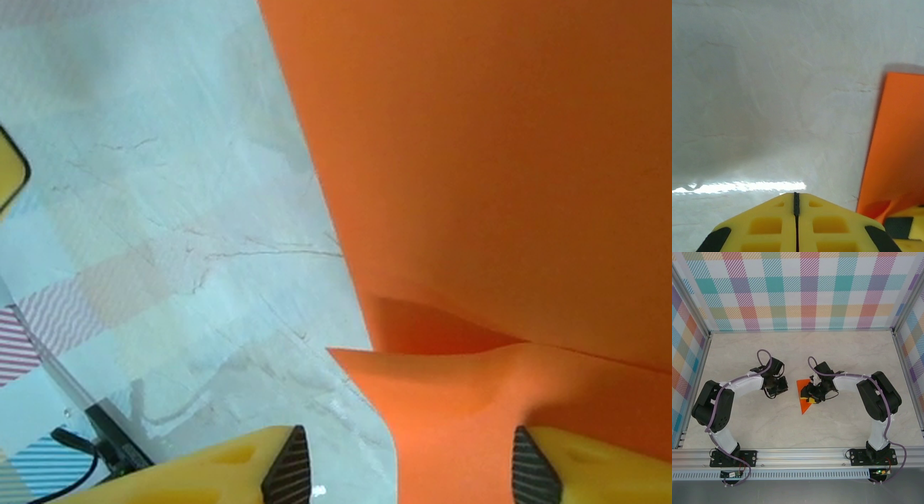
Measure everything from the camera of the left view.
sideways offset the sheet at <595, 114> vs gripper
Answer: 1.9 centimeters right
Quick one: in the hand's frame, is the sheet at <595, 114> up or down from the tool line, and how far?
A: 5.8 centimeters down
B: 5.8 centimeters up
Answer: B
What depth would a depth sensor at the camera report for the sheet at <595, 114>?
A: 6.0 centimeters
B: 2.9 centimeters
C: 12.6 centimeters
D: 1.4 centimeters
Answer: A
